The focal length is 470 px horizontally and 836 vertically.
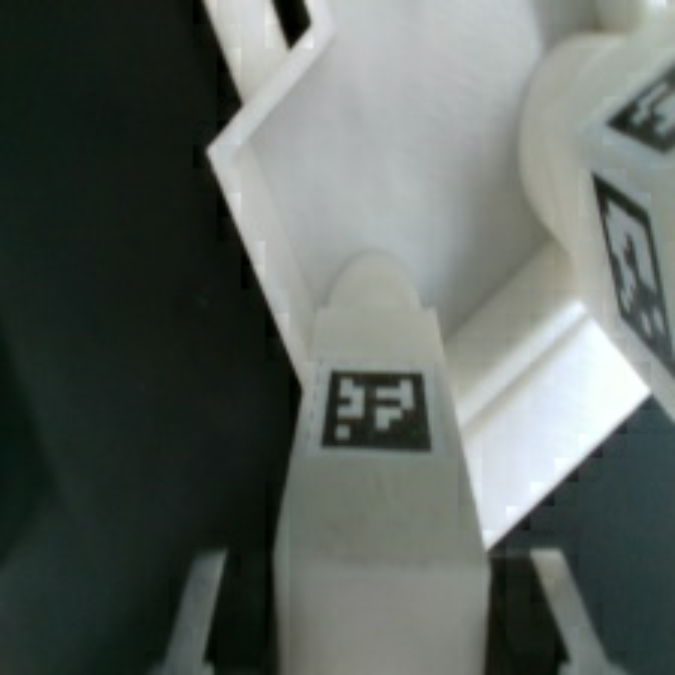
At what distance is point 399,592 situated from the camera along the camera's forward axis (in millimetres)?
65

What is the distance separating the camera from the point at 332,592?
6.4 cm

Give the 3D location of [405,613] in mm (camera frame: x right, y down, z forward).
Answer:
(9, 22, 65)

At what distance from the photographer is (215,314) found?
0.156 m

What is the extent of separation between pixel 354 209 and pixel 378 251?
0.036ft

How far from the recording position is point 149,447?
166 millimetres

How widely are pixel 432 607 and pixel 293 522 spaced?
20 mm

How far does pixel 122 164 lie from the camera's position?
0.147 meters

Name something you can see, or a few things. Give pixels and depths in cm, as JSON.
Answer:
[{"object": "bar", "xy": [378, 423], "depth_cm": 8.2}]

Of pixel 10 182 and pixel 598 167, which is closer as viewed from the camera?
pixel 598 167

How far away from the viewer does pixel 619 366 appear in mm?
128

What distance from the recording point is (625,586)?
6.93 inches

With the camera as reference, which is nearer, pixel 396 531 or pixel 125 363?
pixel 396 531

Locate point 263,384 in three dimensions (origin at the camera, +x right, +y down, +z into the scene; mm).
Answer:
(-27, 10, 161)

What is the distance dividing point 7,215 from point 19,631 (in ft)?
0.301

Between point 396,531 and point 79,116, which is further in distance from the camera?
point 79,116

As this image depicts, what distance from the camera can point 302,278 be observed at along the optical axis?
0.501ft

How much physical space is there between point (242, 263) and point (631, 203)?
10.8cm
